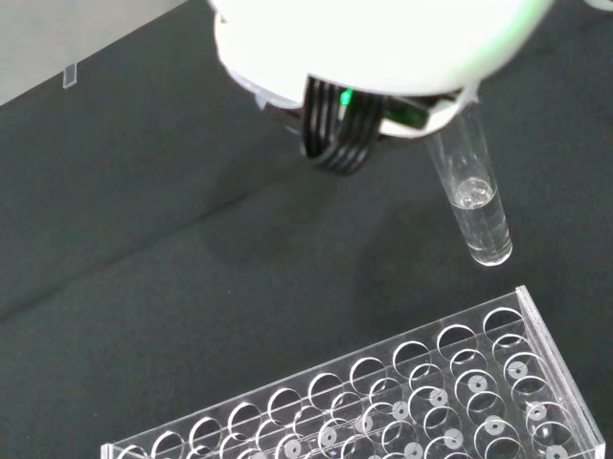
the rack located at <383, 403> distance from viewpoint	35 centimeters.
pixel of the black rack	Not in frame.
straight-line distance the surface at <290, 436> to the surface at <176, 144>	31 centimeters.
the surface at <380, 422> distance from the surface at <535, 272>	13 centimeters.
